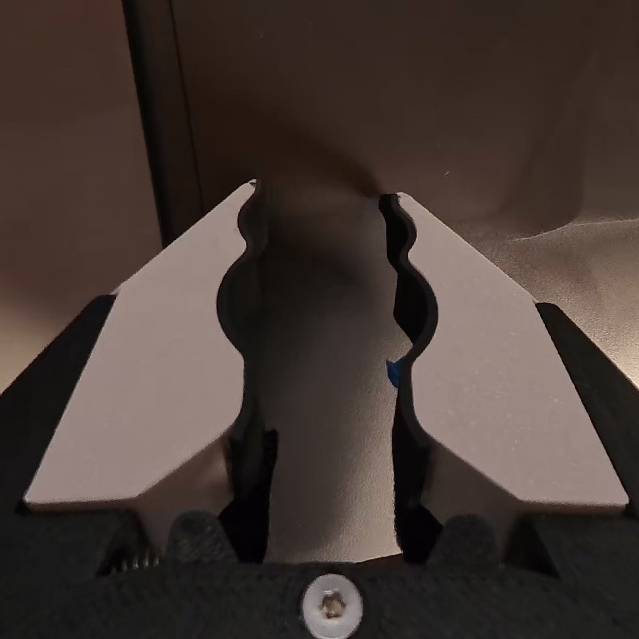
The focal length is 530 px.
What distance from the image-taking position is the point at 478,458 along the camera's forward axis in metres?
0.071

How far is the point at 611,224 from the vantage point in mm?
165

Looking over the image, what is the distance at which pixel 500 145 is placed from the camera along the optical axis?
0.511 feet

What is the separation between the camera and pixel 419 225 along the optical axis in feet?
0.377

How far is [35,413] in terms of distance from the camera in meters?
0.077

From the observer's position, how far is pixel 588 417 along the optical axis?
7.6 cm

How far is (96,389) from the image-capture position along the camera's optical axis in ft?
0.261

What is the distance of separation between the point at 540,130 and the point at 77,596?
161 mm

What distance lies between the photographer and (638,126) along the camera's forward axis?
15.9cm

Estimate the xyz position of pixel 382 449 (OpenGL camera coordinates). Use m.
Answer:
(0.021, -0.039, -0.174)

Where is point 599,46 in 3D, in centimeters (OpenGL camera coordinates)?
(8.9, 8.6, -15.2)

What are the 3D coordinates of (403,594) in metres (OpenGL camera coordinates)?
(0.009, -0.026, -0.056)

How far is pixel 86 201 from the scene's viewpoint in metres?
0.350

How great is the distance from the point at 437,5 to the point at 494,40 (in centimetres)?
2.1
